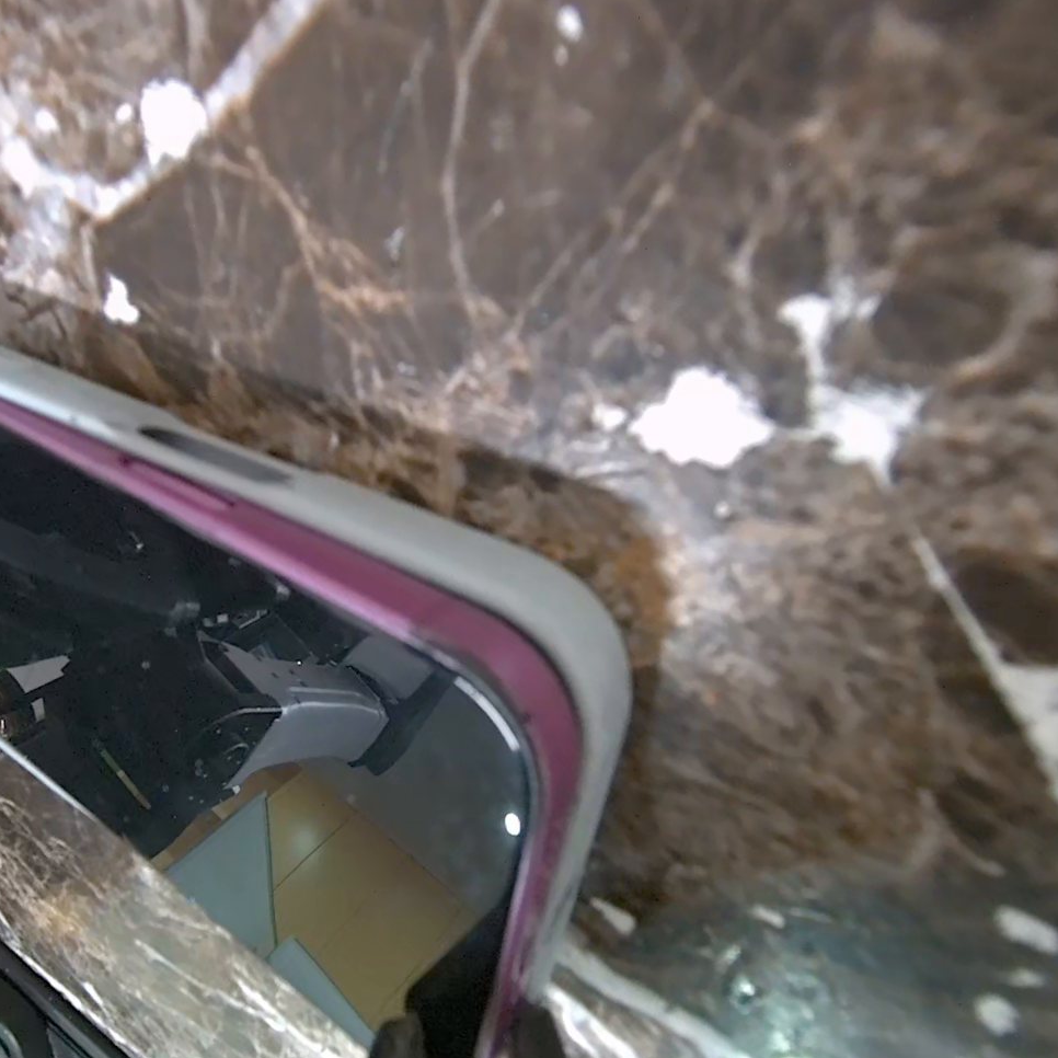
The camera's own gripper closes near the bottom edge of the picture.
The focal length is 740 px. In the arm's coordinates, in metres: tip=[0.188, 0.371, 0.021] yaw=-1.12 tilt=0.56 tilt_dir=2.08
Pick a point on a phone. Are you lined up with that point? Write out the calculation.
Phone: pixel (309, 682)
Where the gripper would land: (458, 1050)
Offset right in the image ≈ -0.021 m
Offset up in the image ≈ 0.044 m
Image right, in the arm's axes = (cos(yaw), sin(yaw)) = (cos(-1.12), sin(-1.12)) = (0.436, -0.900)
Image up, in the arm's axes = (-sin(yaw), cos(yaw)) = (0.900, 0.436)
Move = offset right × image right + offset up × image up = -0.021 × (0.436, -0.900) + 0.044 × (0.900, 0.436) = (0.030, 0.038) m
Target = tip + move = (0.188, 0.371) + (0.030, 0.038) = (0.218, 0.409) m
Length of the move = √(0.030² + 0.038²) = 0.048 m
Lined up (within 0.02 m)? 0.048 ≥ 0.02, so no
